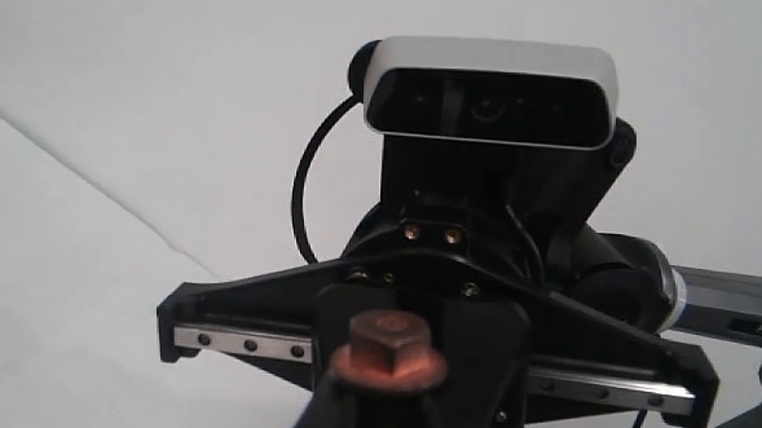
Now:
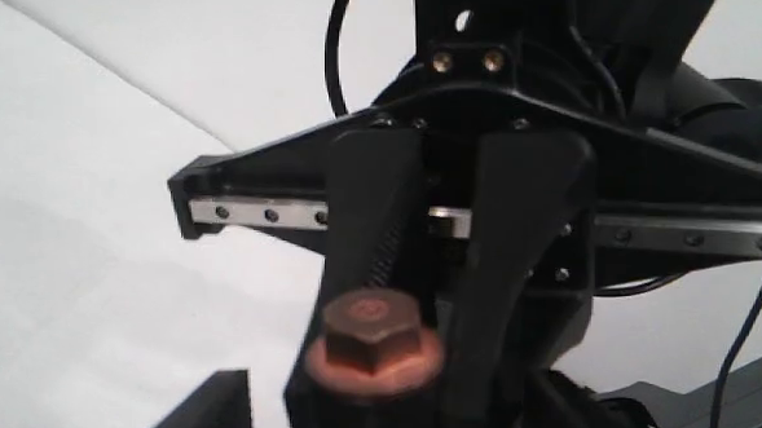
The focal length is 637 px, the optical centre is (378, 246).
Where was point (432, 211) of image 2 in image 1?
hidden
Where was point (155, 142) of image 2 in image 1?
[88, 230]
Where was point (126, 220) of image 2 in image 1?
[51, 309]
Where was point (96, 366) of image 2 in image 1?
out of view
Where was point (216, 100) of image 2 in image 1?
[154, 192]
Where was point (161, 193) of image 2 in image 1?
[89, 282]
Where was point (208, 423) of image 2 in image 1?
on the gripper
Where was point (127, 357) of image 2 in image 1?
out of view
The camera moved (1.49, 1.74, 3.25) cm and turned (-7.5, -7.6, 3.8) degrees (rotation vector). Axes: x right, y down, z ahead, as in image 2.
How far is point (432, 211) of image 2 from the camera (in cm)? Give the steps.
Same point in image 1: hidden, so can't triangulate
Depth ≈ 14.3 cm
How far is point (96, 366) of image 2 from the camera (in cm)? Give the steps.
Same point in image 1: out of view, so can't triangulate
Depth ≈ 41.7 cm
